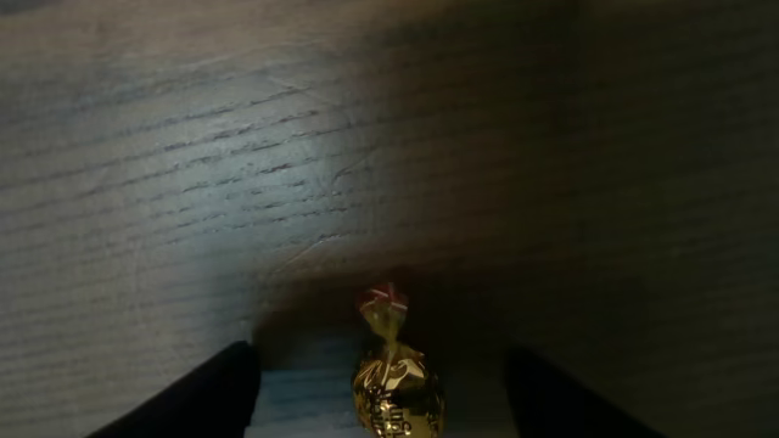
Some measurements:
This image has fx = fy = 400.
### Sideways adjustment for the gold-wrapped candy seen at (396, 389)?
right: 2 millimeters

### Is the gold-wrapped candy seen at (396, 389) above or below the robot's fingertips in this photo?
below

